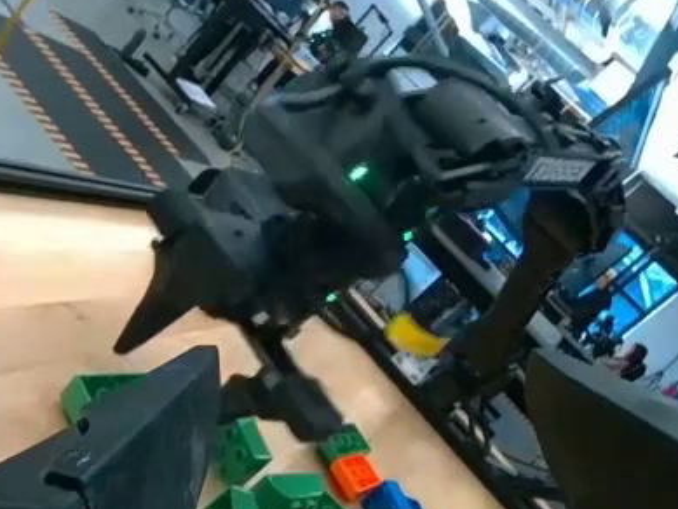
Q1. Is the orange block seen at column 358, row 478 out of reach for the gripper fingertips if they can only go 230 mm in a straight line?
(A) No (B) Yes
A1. B

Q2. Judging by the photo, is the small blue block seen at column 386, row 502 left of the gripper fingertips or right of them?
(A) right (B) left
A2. A

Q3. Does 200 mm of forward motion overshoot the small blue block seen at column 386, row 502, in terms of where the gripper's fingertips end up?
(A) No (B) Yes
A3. A

